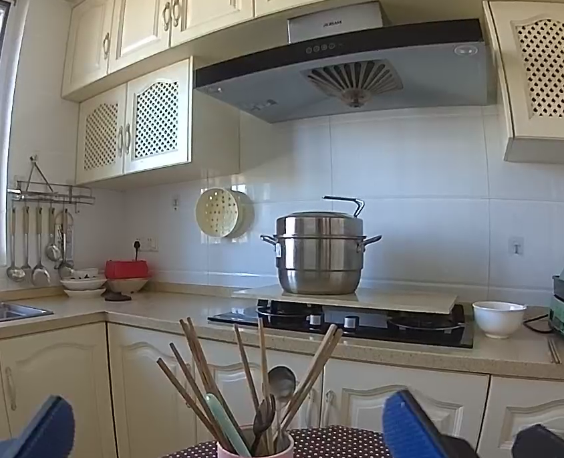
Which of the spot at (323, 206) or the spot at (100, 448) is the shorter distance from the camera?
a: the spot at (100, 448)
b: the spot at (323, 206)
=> a: the spot at (100, 448)
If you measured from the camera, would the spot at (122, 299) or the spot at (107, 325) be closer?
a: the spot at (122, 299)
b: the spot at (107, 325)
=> b: the spot at (107, 325)
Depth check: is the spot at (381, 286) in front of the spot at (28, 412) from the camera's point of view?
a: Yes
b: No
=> b: No
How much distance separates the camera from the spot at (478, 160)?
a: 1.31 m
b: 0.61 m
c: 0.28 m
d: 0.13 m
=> a: 1.31 m
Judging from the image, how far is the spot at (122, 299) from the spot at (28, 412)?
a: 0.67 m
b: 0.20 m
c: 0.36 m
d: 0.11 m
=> a: 0.67 m
